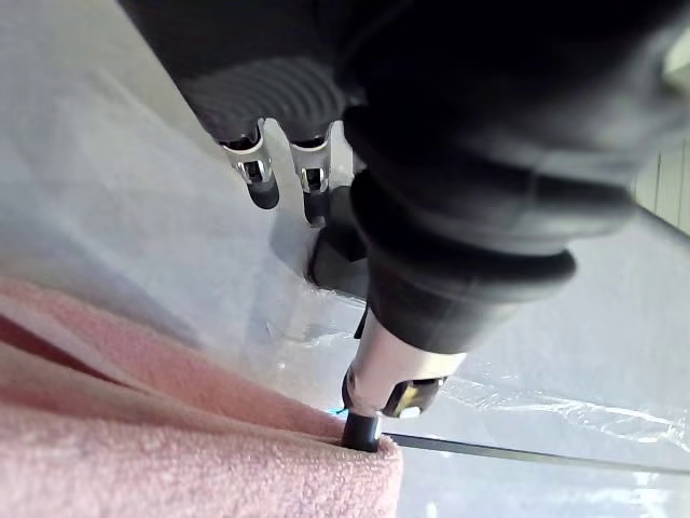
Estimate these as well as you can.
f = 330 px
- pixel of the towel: 162,441
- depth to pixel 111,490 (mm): 75
